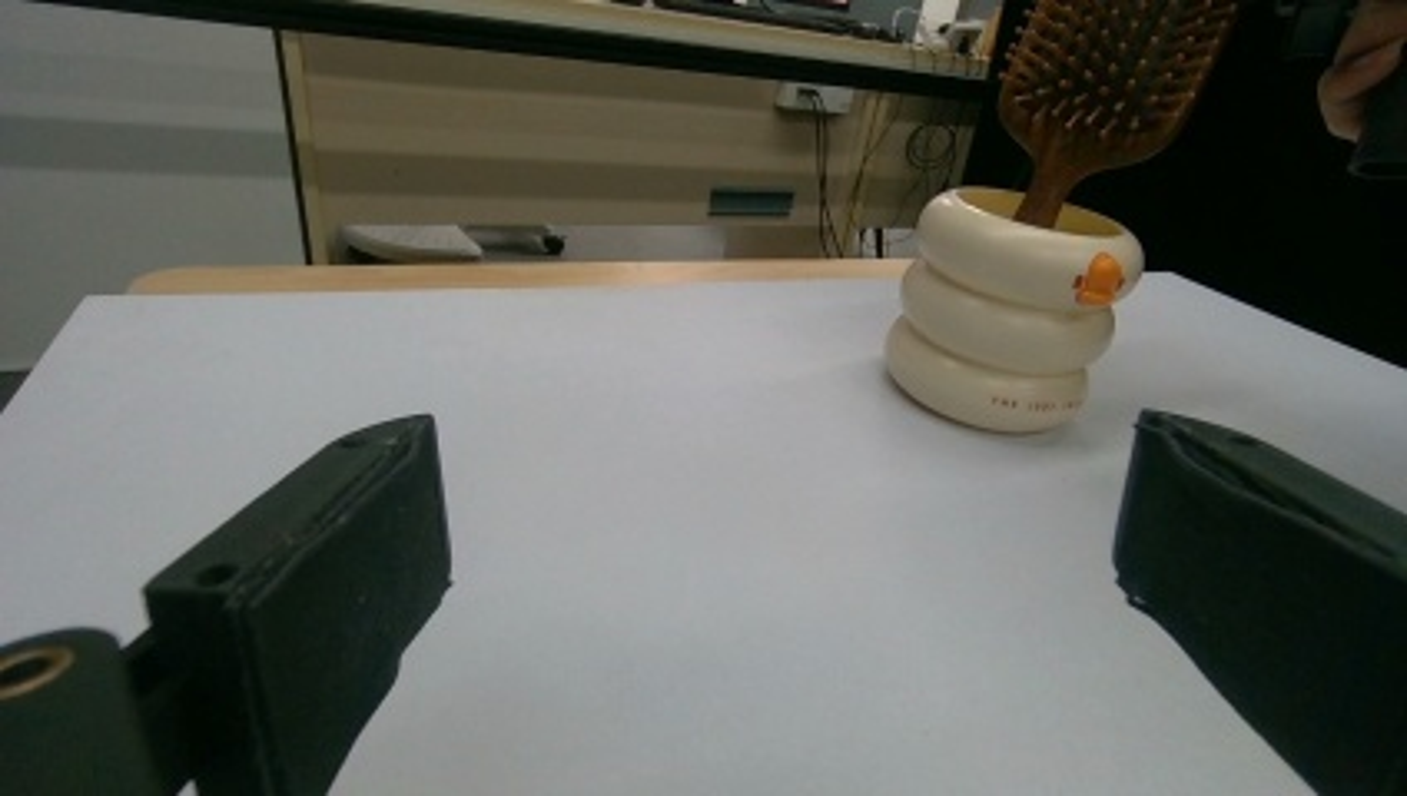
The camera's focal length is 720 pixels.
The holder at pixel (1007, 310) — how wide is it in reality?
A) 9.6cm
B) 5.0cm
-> A) 9.6cm
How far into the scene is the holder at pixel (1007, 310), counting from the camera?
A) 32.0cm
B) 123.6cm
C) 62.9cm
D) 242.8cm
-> A) 32.0cm
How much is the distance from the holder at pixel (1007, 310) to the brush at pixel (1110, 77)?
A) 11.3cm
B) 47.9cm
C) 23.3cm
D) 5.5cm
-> A) 11.3cm
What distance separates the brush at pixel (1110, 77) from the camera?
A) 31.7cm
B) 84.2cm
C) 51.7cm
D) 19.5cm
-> A) 31.7cm
